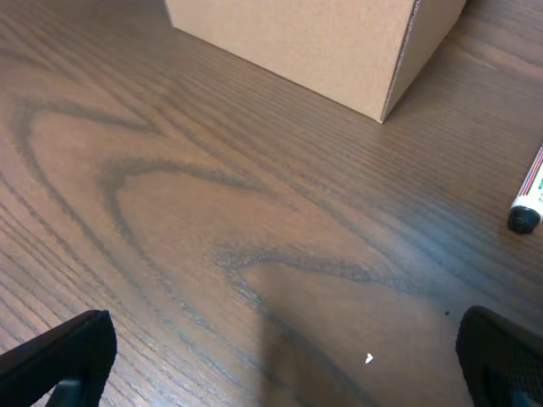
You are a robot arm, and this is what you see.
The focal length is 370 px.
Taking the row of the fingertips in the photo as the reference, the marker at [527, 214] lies above it.
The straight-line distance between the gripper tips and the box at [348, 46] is 17 cm.
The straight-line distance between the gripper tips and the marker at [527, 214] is 16 cm.
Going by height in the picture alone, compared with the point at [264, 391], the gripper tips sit higher.
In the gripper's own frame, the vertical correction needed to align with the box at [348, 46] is 6 cm up.
